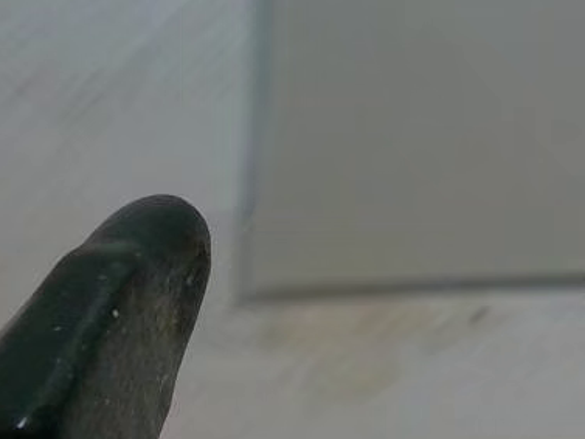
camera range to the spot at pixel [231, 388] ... 23 centimeters
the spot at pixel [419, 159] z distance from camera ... 20 centimeters
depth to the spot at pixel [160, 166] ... 19 centimeters
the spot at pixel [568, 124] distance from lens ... 21 centimeters
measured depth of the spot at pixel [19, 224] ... 19 centimeters
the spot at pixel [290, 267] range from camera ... 21 centimeters
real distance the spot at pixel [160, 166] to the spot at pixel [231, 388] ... 9 centimeters
